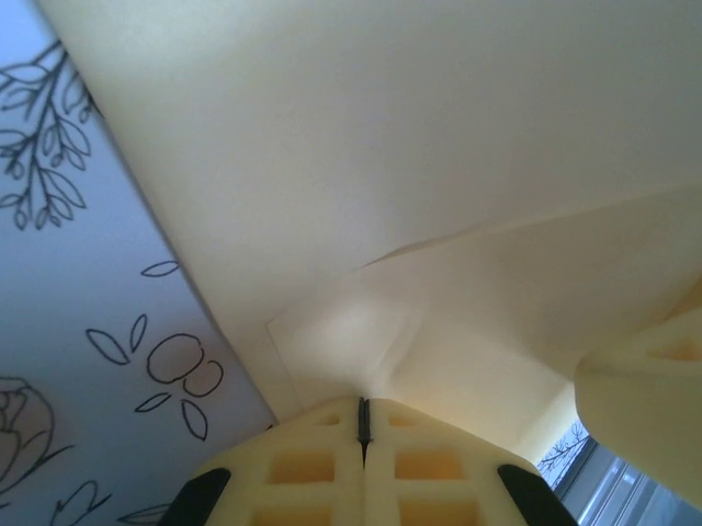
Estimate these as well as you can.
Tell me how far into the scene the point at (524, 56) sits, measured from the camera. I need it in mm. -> The depth is 98 millimetres.
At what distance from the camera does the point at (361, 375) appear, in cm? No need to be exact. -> Around 9 centimetres.
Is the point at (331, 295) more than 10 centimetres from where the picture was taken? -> no
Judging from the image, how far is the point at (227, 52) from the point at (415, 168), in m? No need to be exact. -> Estimated: 0.04 metres.
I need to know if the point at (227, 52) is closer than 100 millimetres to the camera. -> yes
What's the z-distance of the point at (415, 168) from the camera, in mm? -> 88 millimetres from the camera.
